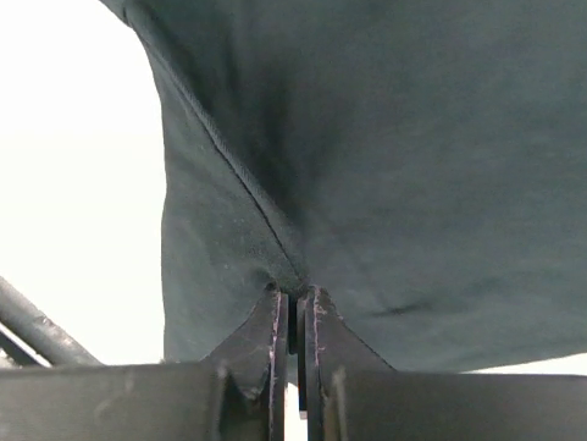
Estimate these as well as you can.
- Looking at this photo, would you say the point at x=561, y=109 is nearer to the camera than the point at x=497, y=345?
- Yes
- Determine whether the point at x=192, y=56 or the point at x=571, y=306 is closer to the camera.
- Pretty sure it's the point at x=192, y=56.
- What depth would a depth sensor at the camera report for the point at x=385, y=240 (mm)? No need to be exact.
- About 228 mm.
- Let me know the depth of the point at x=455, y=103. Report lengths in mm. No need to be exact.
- Maybe 201 mm.
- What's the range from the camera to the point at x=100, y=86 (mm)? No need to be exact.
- It's roughly 204 mm from the lens.
